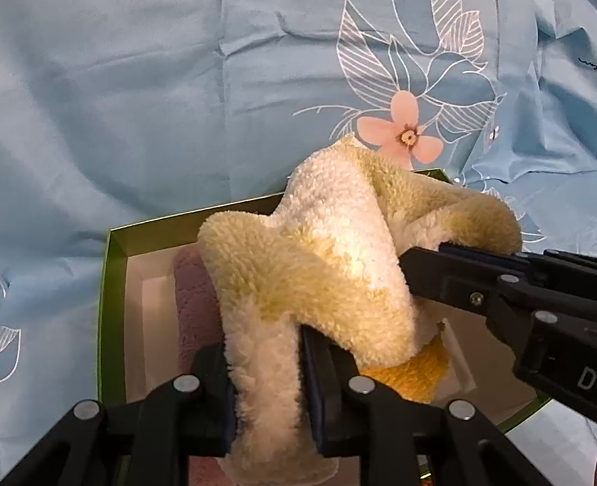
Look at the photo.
camera distance: the green box at <108, 317> less than the yellow towel at <318, 274>? True or false? false
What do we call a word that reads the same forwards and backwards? A word that reads the same in both directions is called a palindrome.
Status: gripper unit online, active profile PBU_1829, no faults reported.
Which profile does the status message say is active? The active profile is PBU_1829.
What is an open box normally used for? Holding or storing things.
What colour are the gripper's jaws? The gripper's jaws are black.
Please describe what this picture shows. Black robot grippers hold a fluffy cream and yellow cloth over an open box containing other cloths, on a fabric with a flower pattern.
